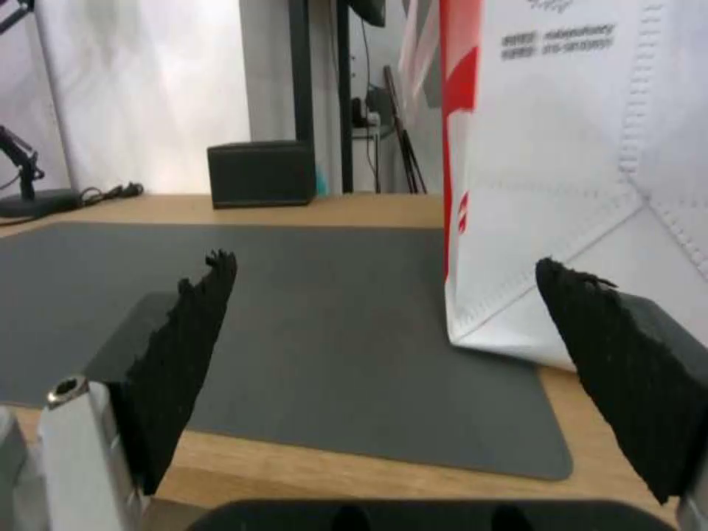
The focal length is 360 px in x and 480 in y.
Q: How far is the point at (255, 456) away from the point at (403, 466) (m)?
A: approximately 0.093m
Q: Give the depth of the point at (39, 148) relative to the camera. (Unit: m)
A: approximately 0.940m
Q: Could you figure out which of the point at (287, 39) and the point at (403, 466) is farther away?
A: the point at (287, 39)
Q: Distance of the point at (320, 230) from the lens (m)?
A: approximately 0.608m
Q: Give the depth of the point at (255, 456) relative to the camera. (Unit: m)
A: approximately 0.229m
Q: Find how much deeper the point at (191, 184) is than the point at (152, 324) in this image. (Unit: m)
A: approximately 0.845m
